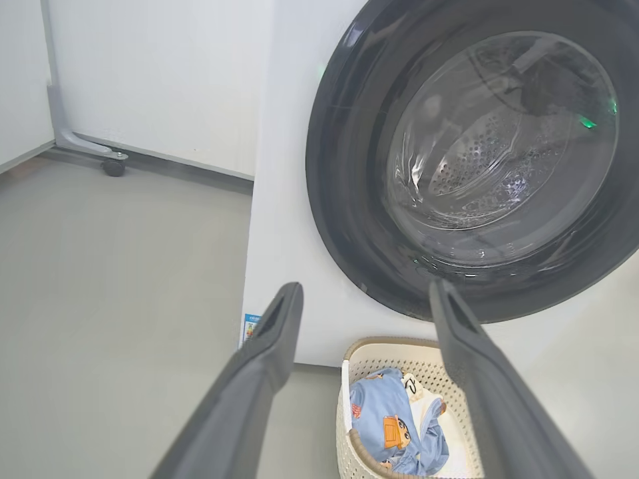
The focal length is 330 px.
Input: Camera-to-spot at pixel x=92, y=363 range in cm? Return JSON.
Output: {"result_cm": 56.4}
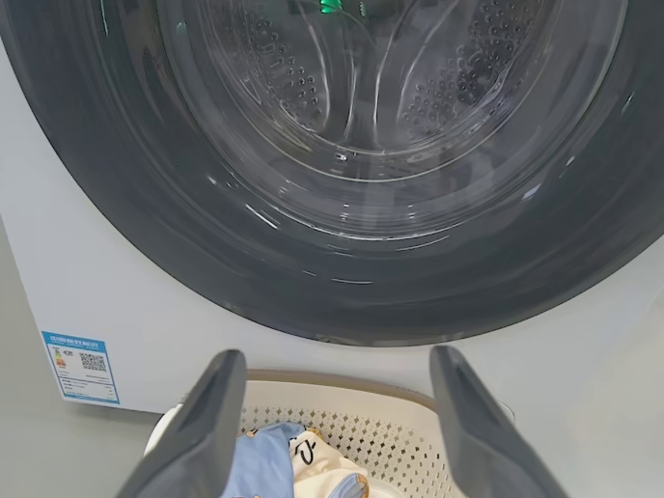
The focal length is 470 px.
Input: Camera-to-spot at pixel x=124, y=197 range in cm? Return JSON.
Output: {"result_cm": 36.2}
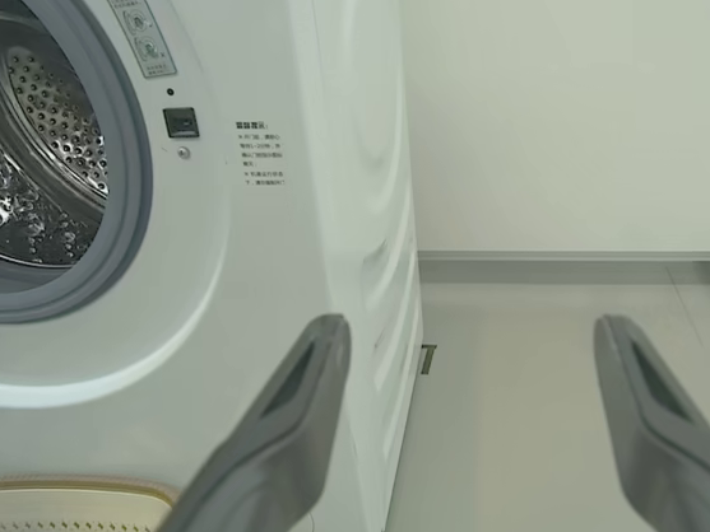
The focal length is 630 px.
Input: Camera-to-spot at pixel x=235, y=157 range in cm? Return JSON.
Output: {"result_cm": 45.0}
